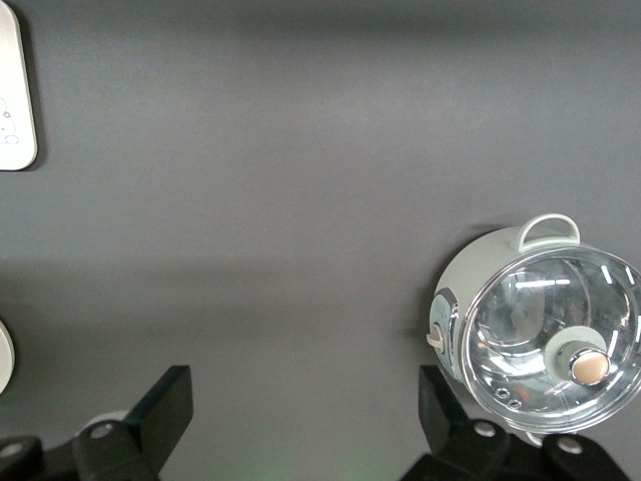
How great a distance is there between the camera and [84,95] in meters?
0.53

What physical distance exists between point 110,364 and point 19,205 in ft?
0.89

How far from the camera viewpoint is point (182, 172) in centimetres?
54.7

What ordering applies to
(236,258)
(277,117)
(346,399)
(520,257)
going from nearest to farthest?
(520,257)
(277,117)
(236,258)
(346,399)

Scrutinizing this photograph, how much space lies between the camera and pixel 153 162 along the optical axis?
54.4 centimetres

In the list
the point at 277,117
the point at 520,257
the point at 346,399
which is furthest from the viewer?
the point at 346,399

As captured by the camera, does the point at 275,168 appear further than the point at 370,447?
No

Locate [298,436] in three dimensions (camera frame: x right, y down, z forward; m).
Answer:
(-0.040, 0.319, 0.634)

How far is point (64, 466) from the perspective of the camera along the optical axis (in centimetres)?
10.1

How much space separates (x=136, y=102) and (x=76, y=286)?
0.948 feet

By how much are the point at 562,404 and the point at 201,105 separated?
595 millimetres

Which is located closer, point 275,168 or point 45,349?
point 275,168

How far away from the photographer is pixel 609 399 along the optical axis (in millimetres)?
470

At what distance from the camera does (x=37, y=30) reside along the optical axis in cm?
51.0

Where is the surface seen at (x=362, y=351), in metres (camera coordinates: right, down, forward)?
(0.061, 0.170, 0.603)

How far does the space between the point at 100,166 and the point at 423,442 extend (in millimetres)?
656

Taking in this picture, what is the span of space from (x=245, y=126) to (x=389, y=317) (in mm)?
348

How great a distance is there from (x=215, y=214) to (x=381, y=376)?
35.6cm

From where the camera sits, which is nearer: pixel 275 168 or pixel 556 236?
pixel 556 236

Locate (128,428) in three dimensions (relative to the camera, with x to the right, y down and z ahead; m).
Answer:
(-0.058, 0.056, 0.115)

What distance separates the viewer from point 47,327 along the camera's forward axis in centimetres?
59.7

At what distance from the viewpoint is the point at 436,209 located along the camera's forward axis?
55.6cm

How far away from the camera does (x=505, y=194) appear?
1.809 ft
